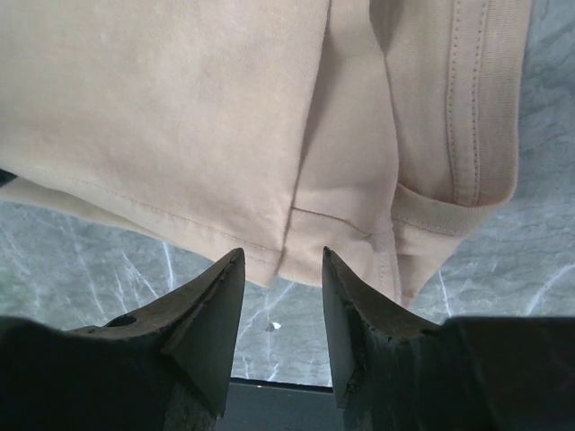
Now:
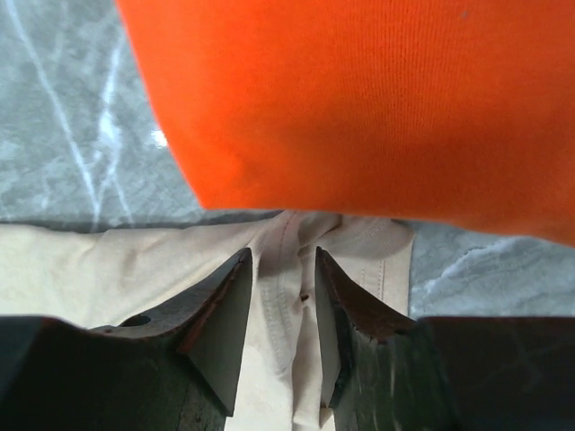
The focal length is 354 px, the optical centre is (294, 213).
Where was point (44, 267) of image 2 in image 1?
out of view
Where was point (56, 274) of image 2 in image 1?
out of view
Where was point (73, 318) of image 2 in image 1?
out of view
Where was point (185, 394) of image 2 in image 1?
on the gripper
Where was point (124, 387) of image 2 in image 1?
on the gripper
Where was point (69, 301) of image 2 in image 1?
out of view
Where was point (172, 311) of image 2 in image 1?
on the gripper
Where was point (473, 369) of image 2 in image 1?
on the gripper
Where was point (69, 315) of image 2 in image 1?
out of view
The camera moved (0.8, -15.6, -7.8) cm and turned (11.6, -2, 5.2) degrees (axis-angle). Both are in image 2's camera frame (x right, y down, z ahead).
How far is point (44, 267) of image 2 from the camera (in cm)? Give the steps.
Same point in image 1: out of view, so can't triangulate
Estimated depth ≈ 22.0 cm
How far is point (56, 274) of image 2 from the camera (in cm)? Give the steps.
Same point in image 1: out of view, so can't triangulate
Estimated depth ≈ 21.7 cm
